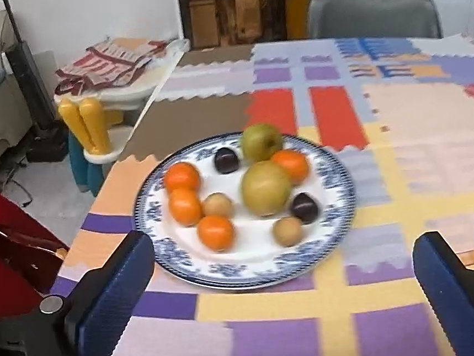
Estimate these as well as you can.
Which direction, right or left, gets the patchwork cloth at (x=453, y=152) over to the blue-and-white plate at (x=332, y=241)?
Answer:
Left
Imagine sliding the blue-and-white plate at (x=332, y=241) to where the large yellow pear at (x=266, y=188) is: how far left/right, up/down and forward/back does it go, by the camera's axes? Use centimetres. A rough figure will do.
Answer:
6 centimetres to the left, 4 centimetres up, 2 centimetres forward
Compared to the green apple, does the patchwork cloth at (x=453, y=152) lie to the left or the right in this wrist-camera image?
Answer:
Right
